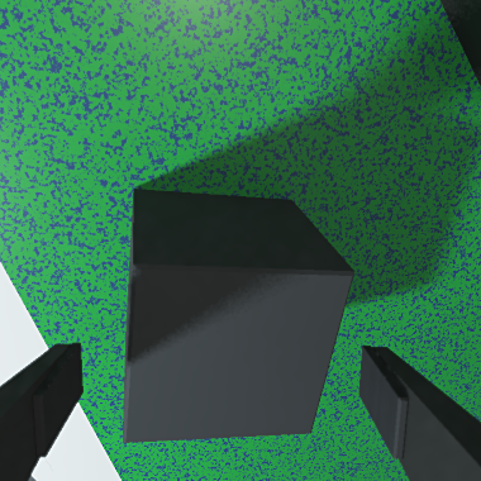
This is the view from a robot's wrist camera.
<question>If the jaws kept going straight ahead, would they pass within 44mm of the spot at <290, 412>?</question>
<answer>yes</answer>
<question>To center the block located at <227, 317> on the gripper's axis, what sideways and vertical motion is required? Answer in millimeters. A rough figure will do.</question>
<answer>right 1mm; up 14mm</answer>
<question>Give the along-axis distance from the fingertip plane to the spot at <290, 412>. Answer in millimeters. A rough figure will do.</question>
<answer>12mm</answer>
